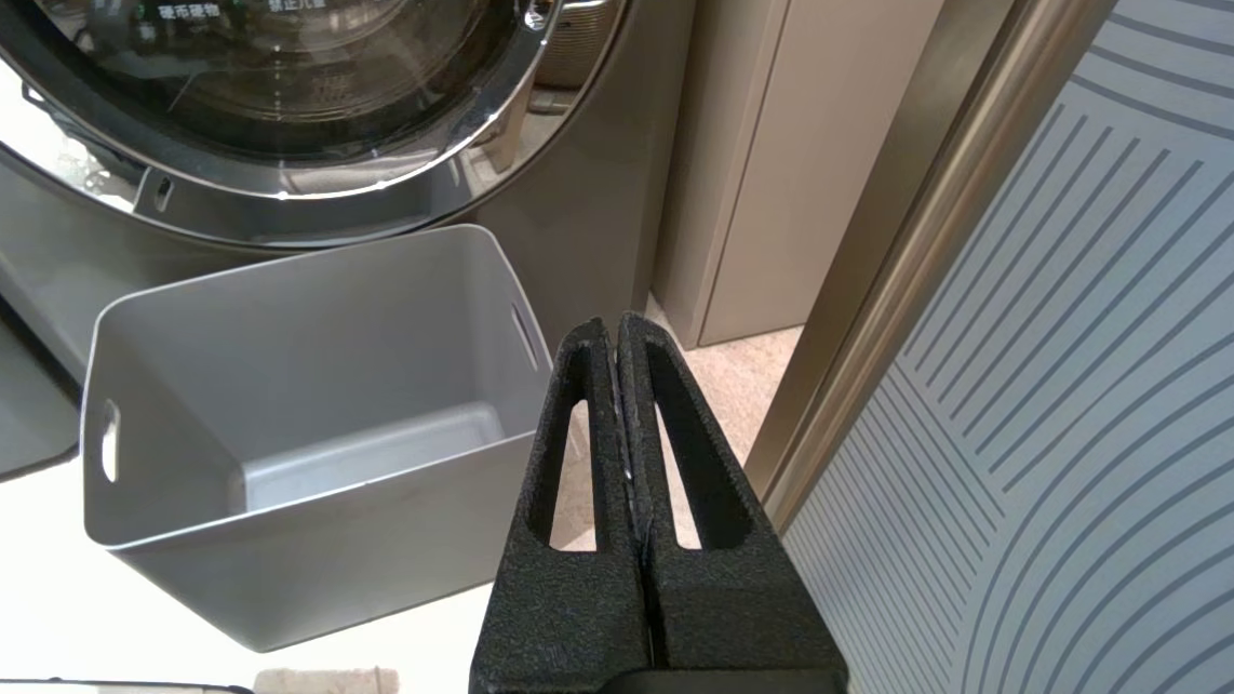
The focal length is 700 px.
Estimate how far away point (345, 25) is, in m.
0.519
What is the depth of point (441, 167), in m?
0.616
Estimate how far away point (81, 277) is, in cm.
63.0
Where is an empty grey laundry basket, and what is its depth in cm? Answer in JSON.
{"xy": [316, 443], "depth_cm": 83.7}
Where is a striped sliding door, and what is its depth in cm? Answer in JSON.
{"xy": [1051, 454], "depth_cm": 31.2}
